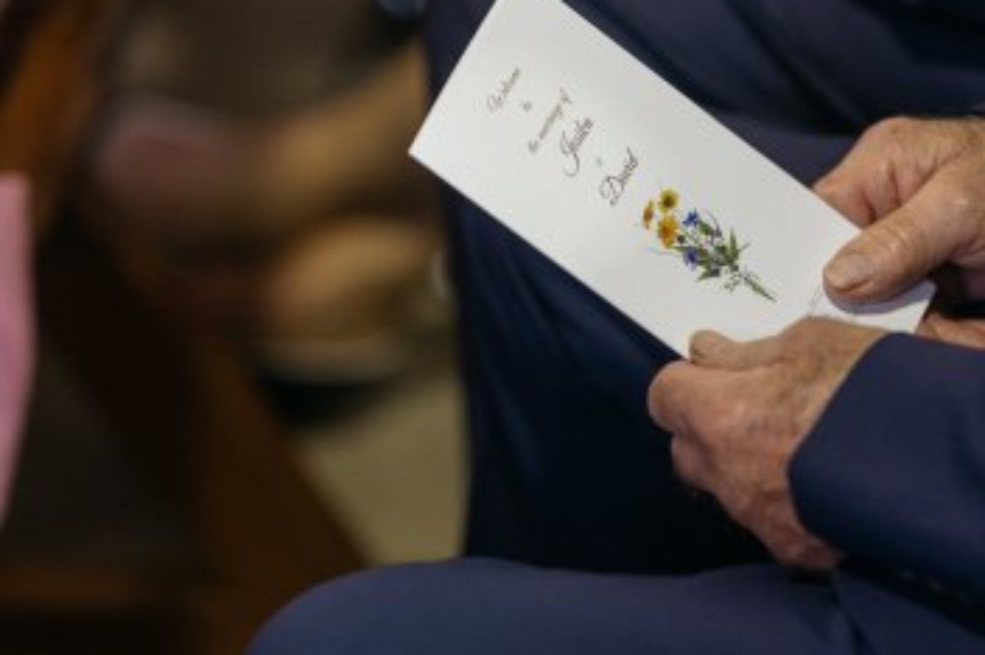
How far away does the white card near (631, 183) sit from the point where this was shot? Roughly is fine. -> 1.53 metres
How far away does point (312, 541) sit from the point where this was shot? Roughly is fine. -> 2.01 metres
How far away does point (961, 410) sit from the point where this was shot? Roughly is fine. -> 1.45 metres
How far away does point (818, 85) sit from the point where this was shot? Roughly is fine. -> 1.78 metres
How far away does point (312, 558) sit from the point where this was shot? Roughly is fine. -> 2.01 metres
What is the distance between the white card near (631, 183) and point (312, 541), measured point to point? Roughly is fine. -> 0.53 metres
